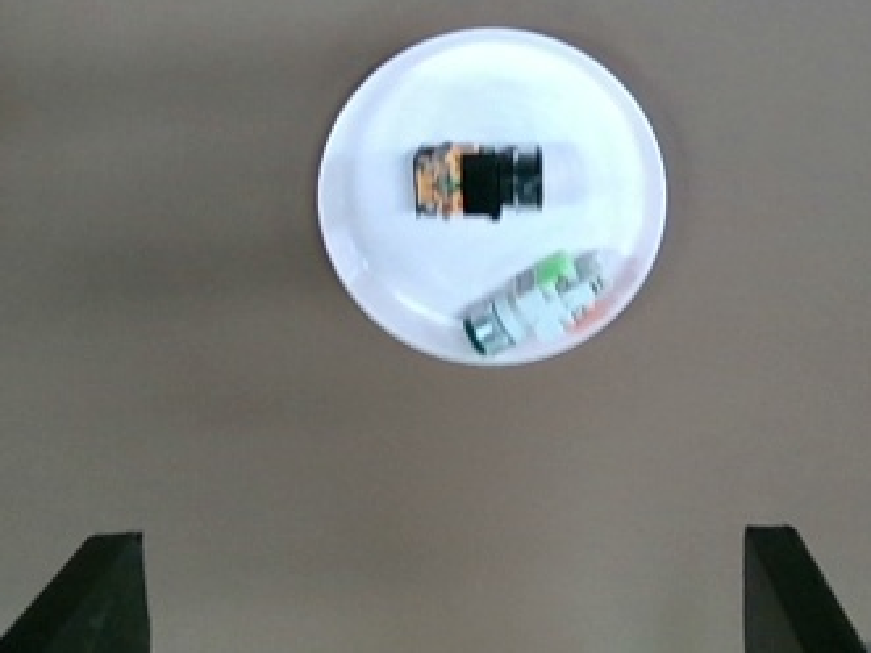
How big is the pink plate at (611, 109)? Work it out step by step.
Actual size: about 18.7 cm
Edge pixels: (317, 197), (667, 197)
Size in pixels = 667 - 317 = 350 px
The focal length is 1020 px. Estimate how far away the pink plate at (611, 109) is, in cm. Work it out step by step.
Distance from the camera = focal length * actual size / size in pixels = 1020 * 18.7 / 350 = 54.5 cm
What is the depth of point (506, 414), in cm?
59.3
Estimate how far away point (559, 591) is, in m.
0.623
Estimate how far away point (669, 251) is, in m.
0.567
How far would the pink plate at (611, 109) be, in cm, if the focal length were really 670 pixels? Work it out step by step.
Distance from the camera = focal length * actual size / size in pixels = 670 * 18.7 / 350 = 35.8 cm
